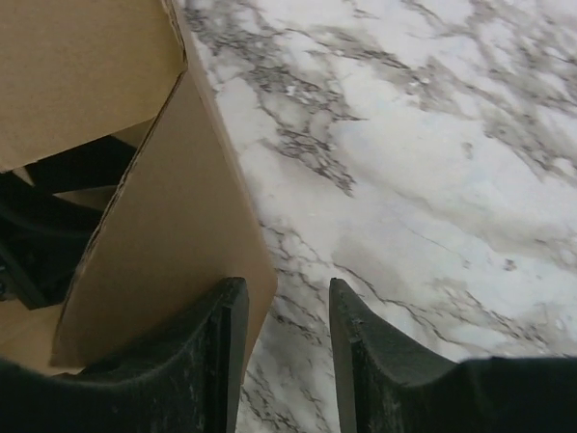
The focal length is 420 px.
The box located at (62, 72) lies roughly 9.4 cm from the fingertips.
